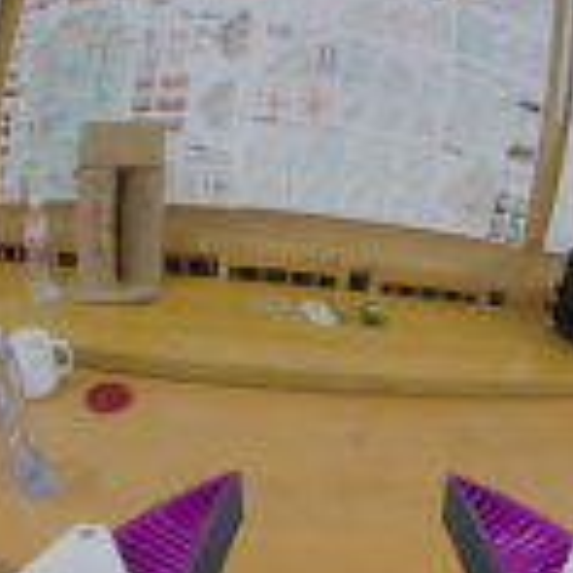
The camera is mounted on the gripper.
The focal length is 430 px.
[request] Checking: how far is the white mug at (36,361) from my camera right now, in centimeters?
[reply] 60.7 cm
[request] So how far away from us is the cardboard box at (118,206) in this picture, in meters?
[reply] 0.984 m
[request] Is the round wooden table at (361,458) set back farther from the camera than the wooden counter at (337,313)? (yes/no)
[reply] no
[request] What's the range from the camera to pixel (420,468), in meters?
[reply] 0.580 m
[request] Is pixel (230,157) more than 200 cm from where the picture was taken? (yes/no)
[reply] no
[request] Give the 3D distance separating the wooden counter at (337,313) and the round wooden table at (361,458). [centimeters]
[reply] 45.1 cm
